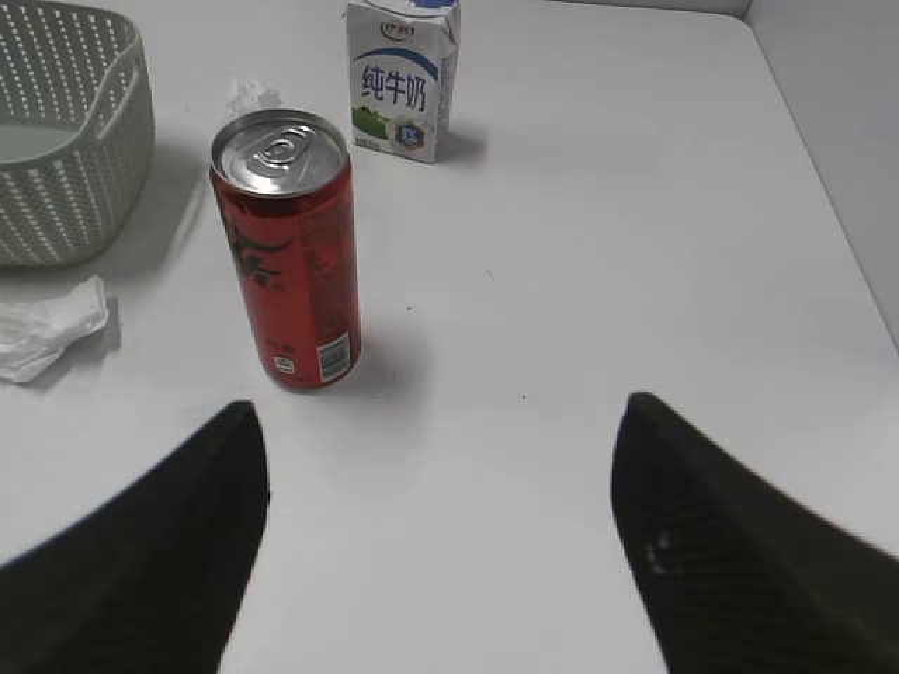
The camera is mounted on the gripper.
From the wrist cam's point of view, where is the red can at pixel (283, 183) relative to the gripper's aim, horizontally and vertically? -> left by 59 millimeters, then up by 9 millimeters
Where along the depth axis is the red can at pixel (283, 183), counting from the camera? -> about 264 millimeters
